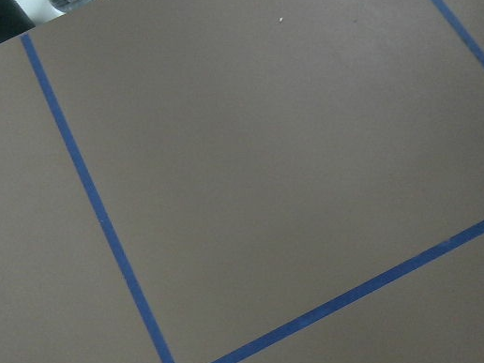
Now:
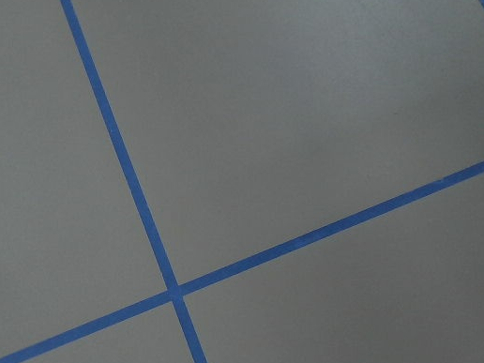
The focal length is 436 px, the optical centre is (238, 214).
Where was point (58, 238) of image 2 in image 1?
[57, 337]
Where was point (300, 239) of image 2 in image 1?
[304, 317]
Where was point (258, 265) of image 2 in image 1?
[262, 350]
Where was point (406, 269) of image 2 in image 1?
[419, 341]
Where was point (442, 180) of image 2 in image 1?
[448, 240]
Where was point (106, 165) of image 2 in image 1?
[100, 257]
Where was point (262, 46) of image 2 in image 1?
[247, 118]
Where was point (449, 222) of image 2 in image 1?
[461, 285]
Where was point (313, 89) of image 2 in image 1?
[304, 157]
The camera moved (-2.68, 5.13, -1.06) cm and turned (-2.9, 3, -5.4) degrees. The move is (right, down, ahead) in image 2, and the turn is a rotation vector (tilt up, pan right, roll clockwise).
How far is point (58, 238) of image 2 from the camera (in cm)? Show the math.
Match in image 1: (57, 337)
Lens distortion: small
With the camera's turn undone = (57, 337) rotated by (2.9, -3, 5.4) degrees = (22, 297)
Shift in y = 297 − 238 = 59 px
Pixels from centre = 297 − 214 = 83 px
Depth = (focal length × move down − pixels from centre × move ahead) ÷ shift = (436 × 5.13 − 83 × (-1.06)) ÷ 59 = (2236.68 − (-87.98)) ÷ 59 = 2324.66 ÷ 59 = 39.4 cm
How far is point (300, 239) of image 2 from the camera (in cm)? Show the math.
Match in image 1: (304, 317)
Lens distortion: small
With the camera's turn undone = (304, 317) rotated by (2.9, -3, 5.4) degrees = (271, 298)
Shift in y = 298 − 239 = 59 px
Pixels from centre = 298 − 214 = 84 px
Depth = (focal length × move down − pixels from centre × move ahead) ÷ shift = (436 × 5.13 − 84 × (-1.06)) ÷ 59 = (2236.68 − (-89.04)) ÷ 59 = 2325.72 ÷ 59 = 39.4 cm
